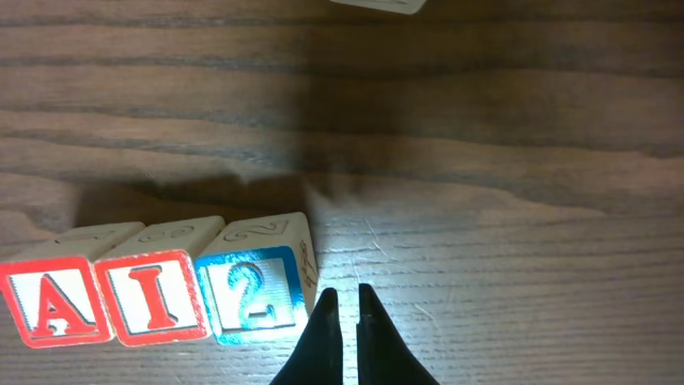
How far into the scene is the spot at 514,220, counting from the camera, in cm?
12.4 centimeters
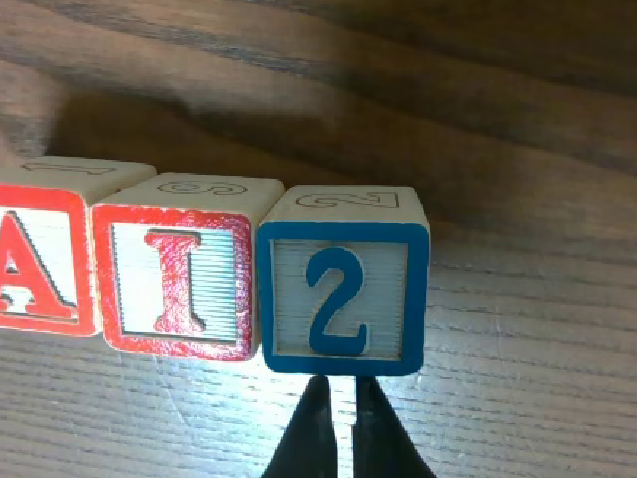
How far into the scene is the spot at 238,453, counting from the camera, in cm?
13.5 centimeters
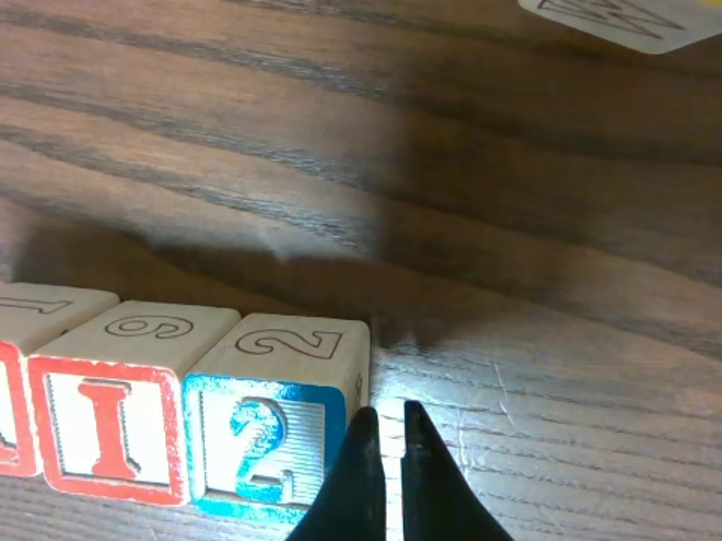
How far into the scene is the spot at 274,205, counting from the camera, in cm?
10.7 centimeters
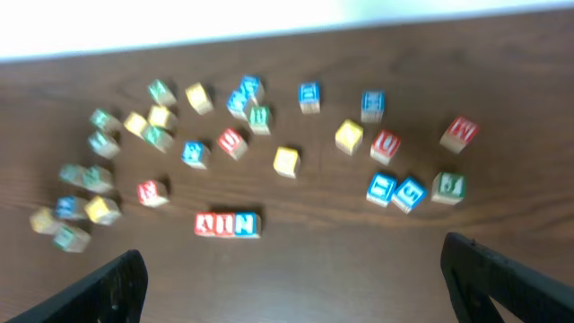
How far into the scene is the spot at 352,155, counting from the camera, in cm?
43.7 centimeters
